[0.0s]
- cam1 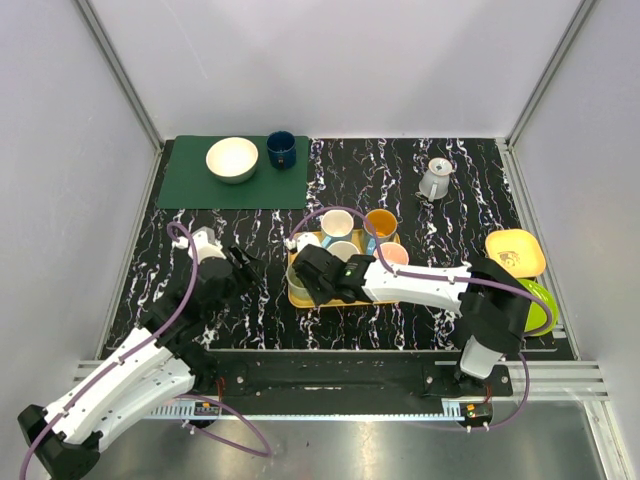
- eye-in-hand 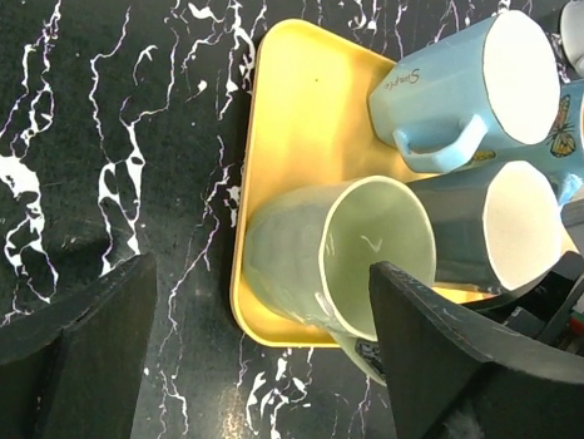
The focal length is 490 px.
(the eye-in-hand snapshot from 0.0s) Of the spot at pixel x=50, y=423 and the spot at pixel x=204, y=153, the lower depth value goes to the spot at pixel x=50, y=423.
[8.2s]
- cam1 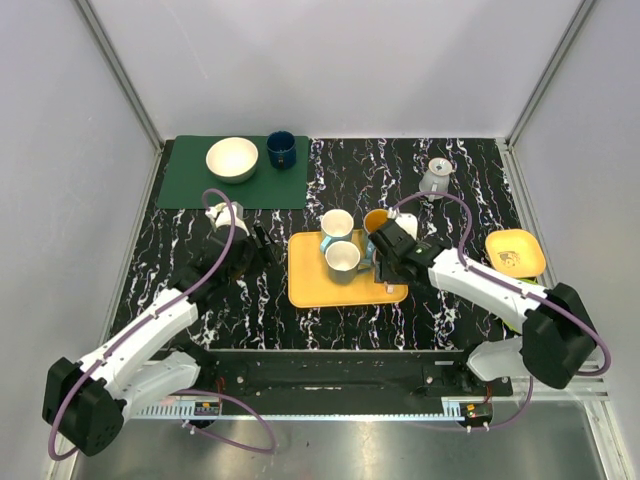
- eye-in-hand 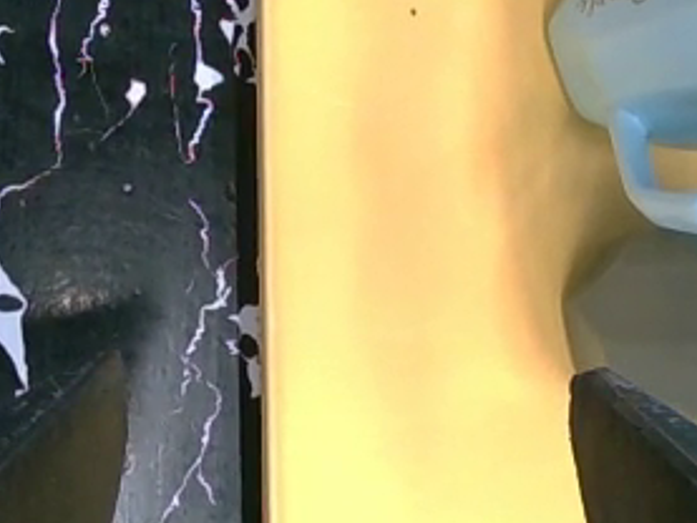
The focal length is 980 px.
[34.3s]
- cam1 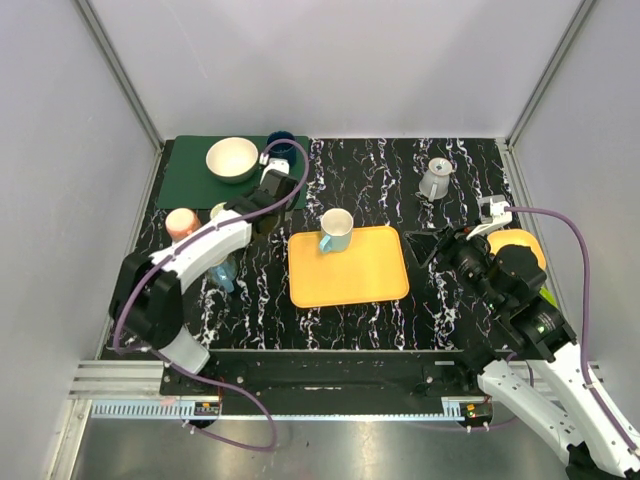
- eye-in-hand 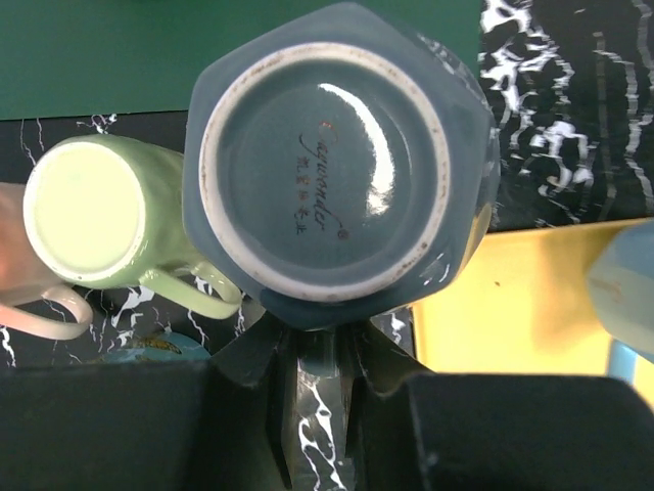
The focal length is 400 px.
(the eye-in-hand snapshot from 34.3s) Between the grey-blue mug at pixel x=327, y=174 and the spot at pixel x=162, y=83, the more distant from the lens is the spot at pixel x=162, y=83.
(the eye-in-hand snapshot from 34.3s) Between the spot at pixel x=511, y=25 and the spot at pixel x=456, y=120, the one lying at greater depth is the spot at pixel x=511, y=25.
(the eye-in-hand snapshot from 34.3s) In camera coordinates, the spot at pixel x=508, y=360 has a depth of 0.252m.
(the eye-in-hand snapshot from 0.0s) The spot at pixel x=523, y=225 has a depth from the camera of 0.306m.
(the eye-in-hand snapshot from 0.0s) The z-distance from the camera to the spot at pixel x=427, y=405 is 0.101m.
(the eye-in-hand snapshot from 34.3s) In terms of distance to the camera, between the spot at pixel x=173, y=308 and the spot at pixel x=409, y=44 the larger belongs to the spot at pixel x=173, y=308.
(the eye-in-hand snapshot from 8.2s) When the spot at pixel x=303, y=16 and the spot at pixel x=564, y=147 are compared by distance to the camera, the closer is the spot at pixel x=303, y=16.
